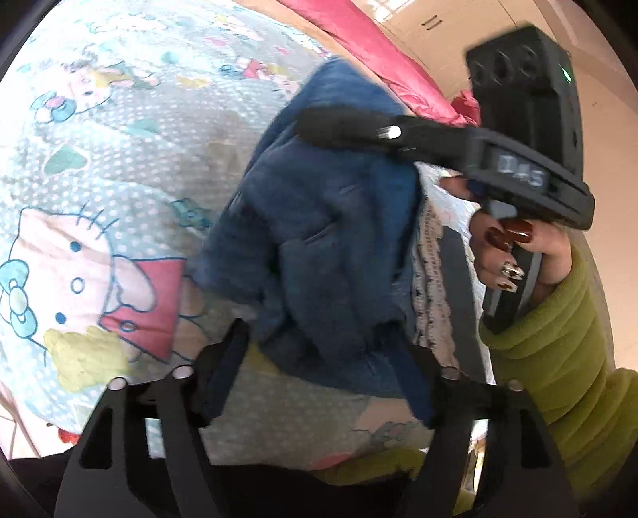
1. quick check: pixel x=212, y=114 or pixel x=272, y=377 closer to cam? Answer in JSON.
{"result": "pixel x=272, y=377"}
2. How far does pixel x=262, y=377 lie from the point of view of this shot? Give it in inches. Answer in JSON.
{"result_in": 4.4}
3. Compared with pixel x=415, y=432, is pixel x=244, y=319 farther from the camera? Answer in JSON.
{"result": false}
